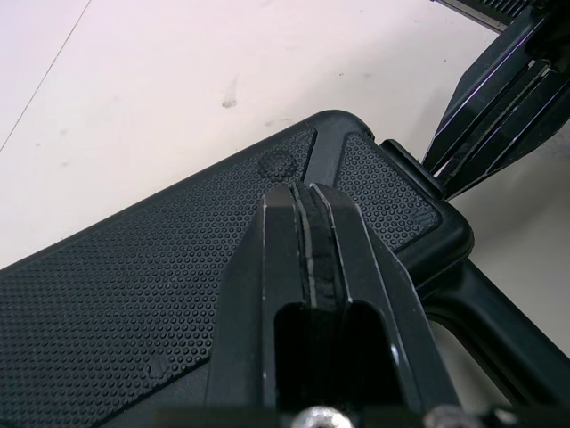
Question: What's nearer the camera in this picture, point (201, 345) or point (497, 102)? Tell me briefly.
Answer: Pretty sure it's point (201, 345).

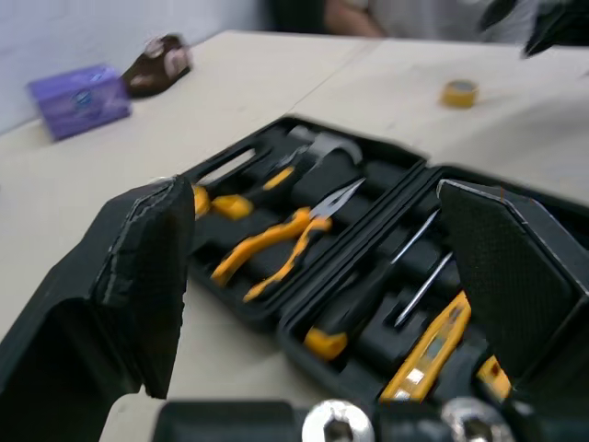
Question: What's nearer the camera in this picture, point (249, 383) or point (534, 391)? Tell me briefly.
Answer: Pretty sure it's point (534, 391).

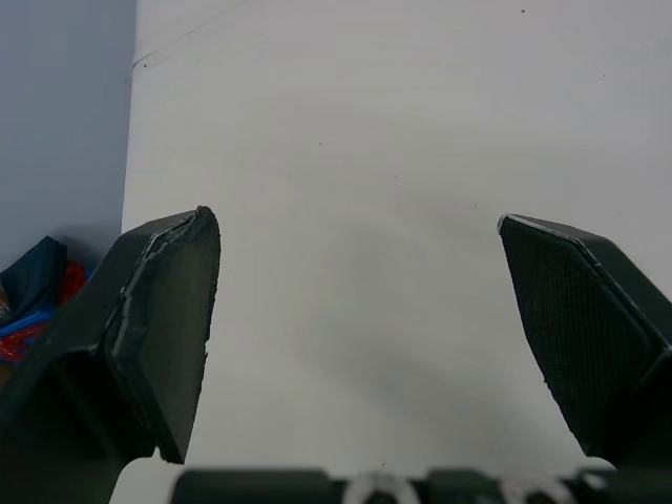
Question: What's nearer the camera in this picture, point (517, 254) or point (574, 291)? Tell me briefly.
Answer: Pretty sure it's point (574, 291).

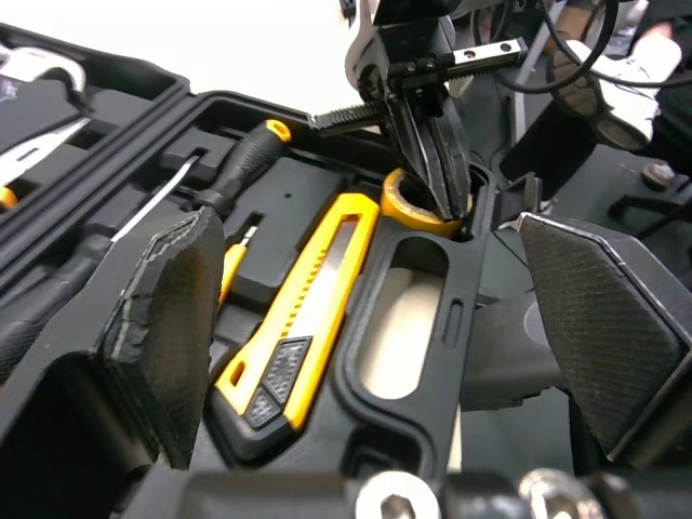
Question: What's nearer the camera in this picture, point (329, 395) or point (156, 460)? Tell me briefly.
Answer: Pretty sure it's point (156, 460).

